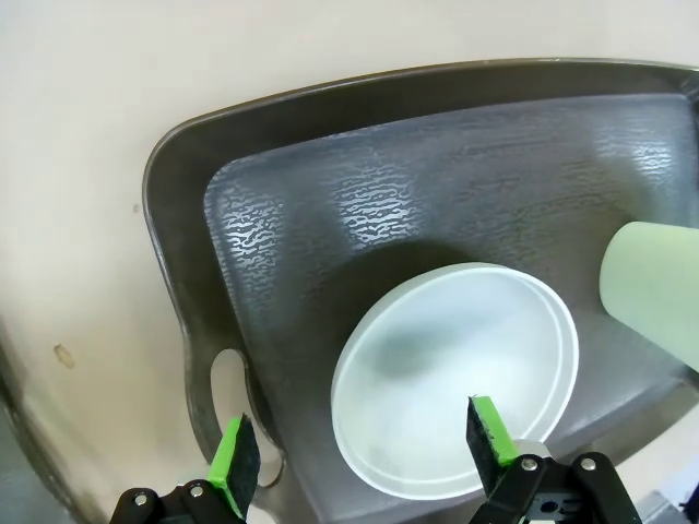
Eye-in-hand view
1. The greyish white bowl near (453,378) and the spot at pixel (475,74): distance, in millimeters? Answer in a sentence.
The distance of the greyish white bowl near (453,378) from the spot at pixel (475,74) is about 150 millimeters.
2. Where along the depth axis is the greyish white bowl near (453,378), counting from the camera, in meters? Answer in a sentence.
The range from the camera to the greyish white bowl near (453,378) is 0.198 meters.
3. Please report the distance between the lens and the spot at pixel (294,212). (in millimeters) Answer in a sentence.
Looking through the camera, the spot at pixel (294,212) is about 181 millimeters away.
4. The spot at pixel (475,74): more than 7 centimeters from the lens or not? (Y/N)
Y.
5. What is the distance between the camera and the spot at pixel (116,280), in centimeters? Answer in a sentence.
From the viewpoint of this photo, the spot at pixel (116,280) is 17.7 centimeters away.
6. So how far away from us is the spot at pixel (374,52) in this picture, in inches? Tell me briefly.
The depth of the spot at pixel (374,52) is 6.8 inches.
